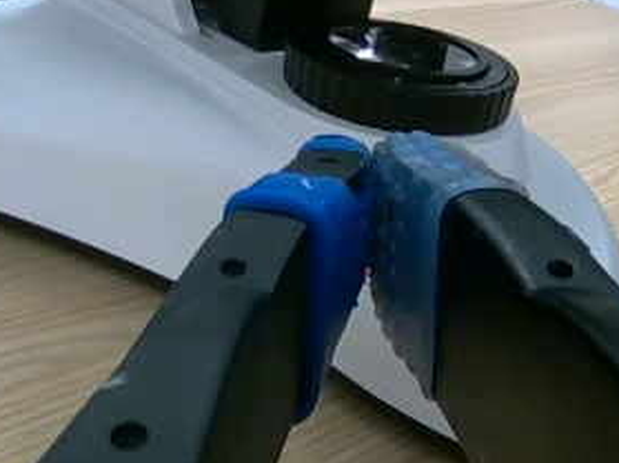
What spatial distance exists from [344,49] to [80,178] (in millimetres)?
85

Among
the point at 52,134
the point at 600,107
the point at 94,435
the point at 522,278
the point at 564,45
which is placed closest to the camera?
the point at 94,435

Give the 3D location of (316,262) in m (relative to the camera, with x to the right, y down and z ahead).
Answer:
(0.001, 0.004, 0.109)

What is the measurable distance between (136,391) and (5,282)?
0.667 ft

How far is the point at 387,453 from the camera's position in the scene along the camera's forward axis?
22.4cm

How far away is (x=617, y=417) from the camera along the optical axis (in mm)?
76

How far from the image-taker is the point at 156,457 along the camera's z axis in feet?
0.22

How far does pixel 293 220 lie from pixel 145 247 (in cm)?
14.8

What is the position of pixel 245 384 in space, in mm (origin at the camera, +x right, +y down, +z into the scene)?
(-6, 15, 84)

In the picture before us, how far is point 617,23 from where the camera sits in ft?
2.28

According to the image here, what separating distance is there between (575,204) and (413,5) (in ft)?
1.46

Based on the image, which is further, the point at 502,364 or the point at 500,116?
the point at 500,116

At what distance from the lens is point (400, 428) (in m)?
0.23

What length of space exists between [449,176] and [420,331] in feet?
0.07

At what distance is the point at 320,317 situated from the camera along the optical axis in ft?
0.37

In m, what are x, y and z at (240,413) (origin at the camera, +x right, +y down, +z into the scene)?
(-0.006, 0.017, 0.083)

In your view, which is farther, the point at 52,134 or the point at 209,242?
the point at 52,134

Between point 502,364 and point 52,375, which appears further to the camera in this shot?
point 52,375

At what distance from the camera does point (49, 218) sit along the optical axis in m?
0.26

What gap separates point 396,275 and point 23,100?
0.571 ft

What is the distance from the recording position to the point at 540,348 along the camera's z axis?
3.49 inches

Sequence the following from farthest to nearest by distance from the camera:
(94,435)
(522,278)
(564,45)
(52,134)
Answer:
(564,45) > (52,134) > (522,278) > (94,435)

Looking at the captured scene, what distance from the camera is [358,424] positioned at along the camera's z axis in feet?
0.76
